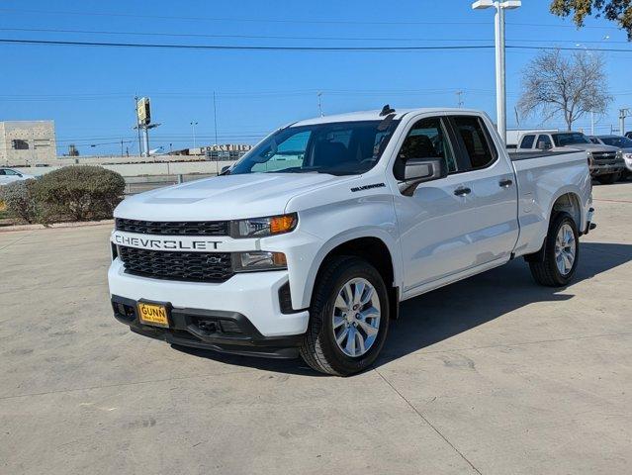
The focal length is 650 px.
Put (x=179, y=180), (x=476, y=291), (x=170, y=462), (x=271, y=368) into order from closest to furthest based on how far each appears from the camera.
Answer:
(x=170, y=462), (x=271, y=368), (x=476, y=291), (x=179, y=180)

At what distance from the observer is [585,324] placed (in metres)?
5.82

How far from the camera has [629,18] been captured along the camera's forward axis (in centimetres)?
1956

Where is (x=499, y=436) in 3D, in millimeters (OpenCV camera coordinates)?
(1044, 1132, 3680)

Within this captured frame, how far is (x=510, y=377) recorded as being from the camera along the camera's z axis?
4578 mm

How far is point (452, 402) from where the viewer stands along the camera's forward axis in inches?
165

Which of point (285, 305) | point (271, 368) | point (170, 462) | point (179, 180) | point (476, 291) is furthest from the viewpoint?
point (179, 180)

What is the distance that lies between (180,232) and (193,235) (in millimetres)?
117

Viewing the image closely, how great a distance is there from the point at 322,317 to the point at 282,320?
1.09 feet

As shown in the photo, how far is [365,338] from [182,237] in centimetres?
154

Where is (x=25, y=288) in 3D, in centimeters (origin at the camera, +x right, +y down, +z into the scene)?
(-382, 67, 851)

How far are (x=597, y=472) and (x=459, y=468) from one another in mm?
683

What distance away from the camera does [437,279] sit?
5477 mm

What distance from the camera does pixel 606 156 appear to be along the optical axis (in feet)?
72.2

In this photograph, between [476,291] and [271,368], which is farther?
[476,291]

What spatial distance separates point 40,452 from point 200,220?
169cm

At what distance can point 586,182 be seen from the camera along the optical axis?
299 inches

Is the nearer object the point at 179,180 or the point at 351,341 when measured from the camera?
the point at 351,341

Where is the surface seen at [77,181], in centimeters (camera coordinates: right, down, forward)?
(-609, -143, 1656)

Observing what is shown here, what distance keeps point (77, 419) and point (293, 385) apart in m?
1.45

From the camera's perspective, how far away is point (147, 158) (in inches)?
2822

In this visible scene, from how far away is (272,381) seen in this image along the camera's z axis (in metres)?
4.71

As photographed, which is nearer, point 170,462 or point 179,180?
point 170,462
